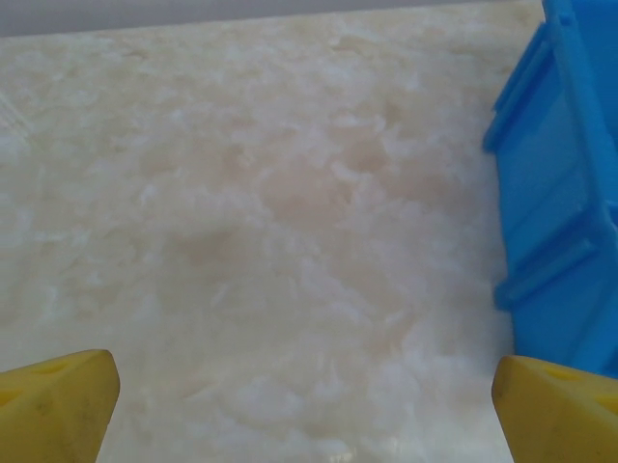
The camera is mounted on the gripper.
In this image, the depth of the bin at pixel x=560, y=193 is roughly 8 inches.
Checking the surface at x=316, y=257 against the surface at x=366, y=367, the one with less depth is the surface at x=366, y=367.
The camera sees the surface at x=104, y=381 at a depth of 3 inches.
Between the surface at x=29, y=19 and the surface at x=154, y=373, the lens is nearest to the surface at x=154, y=373.
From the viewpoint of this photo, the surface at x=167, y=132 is 13 inches away.
